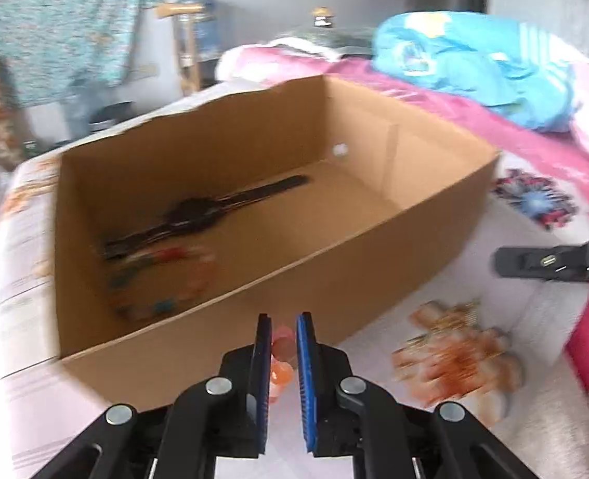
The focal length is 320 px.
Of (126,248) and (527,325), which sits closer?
(527,325)

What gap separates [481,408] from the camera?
0.566 ft

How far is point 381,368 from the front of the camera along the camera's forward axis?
0.203 metres

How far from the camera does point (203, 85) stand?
38.91 inches

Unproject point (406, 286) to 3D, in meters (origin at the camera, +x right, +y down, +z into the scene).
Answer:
(0.082, 0.034, 0.222)

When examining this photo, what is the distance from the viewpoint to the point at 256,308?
0.123 m

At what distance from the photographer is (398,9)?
6.266ft

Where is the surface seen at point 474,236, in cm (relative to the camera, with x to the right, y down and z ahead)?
(18.8, -0.4, 29.8)

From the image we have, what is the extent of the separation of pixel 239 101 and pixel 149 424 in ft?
0.950

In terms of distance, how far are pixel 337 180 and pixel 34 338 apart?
35.5 centimetres

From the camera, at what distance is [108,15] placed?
4.106 feet

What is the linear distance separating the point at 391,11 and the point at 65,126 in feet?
7.897

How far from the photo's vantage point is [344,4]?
69.49 inches

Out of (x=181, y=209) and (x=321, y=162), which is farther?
(x=321, y=162)

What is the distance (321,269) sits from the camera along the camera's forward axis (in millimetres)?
132

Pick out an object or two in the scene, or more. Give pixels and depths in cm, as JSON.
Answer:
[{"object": "open cardboard box", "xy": [279, 293], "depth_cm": 12.5}, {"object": "dark watch-like strap", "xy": [196, 211], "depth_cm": 30.4}]

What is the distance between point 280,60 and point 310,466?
0.790 meters

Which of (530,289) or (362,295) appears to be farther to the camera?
(530,289)
